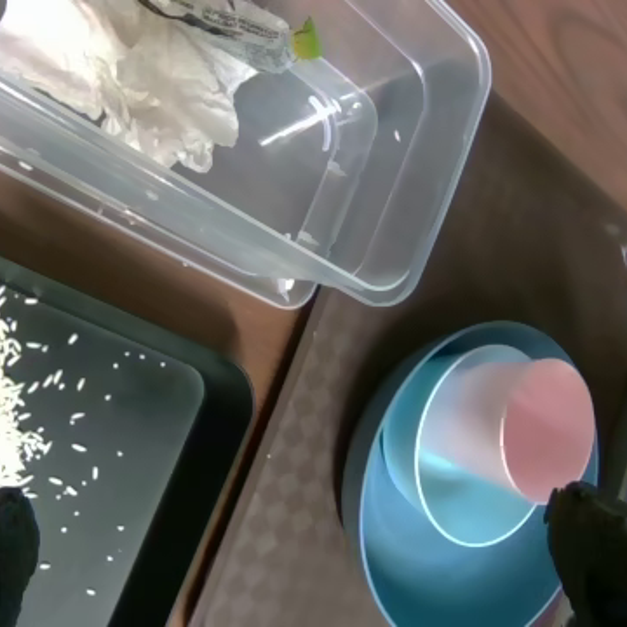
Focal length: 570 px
Which direction in the image should the pink cup move to be in line with the gripper? Say right or left.
Options: right | left
Answer:
left
When the pink cup is moved to the large blue plate @ 441,582, is the motion up or down in the image?
Options: up | down
Answer:
down
Right or left — which way should the gripper go to back away from the large blue plate @ 441,582?
Options: left | right
Answer:
left
Is it true that advancing the gripper 40 centimetres would make its fingertips overshoot the large blue plate @ 441,582?
Options: Yes | No
Answer:
Yes
